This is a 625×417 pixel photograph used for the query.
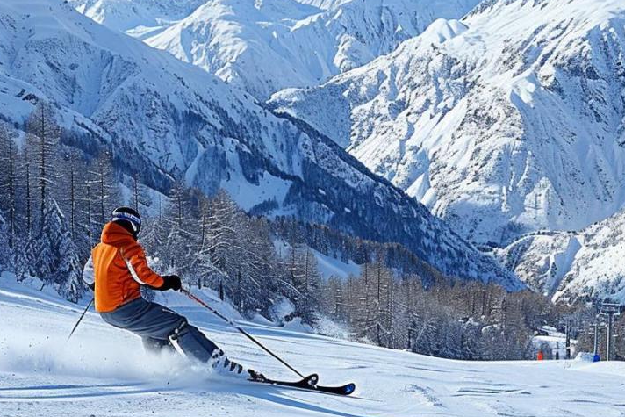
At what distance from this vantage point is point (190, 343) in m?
13.4

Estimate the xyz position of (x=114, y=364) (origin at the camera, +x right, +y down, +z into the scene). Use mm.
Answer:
(-3137, 2482, 13583)

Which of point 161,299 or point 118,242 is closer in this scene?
point 118,242

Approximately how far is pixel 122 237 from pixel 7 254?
48.7 m

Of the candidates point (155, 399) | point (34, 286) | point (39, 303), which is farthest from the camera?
point (34, 286)

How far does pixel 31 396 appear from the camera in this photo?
11329mm

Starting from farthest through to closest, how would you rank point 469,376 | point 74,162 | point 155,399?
1. point 74,162
2. point 469,376
3. point 155,399

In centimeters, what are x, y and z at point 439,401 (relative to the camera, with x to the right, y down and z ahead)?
(228, 345, 1470)

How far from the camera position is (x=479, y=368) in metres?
23.7

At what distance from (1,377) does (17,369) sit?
0.81m

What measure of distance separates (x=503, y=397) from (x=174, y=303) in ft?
143

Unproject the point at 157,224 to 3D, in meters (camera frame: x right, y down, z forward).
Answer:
(-14.15, 1.39, 77.03)

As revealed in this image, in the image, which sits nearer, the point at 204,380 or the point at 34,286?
the point at 204,380

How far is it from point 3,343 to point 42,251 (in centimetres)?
4262

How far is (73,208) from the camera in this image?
210 feet

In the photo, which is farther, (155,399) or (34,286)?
(34,286)

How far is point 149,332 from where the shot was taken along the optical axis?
13.5m

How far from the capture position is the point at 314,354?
76.1 ft

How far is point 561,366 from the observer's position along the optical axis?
1287 inches

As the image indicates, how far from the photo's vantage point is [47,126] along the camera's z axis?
236 feet

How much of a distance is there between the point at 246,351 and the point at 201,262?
1996 inches

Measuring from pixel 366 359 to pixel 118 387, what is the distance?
11342 millimetres

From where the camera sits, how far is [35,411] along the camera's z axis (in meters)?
10.5
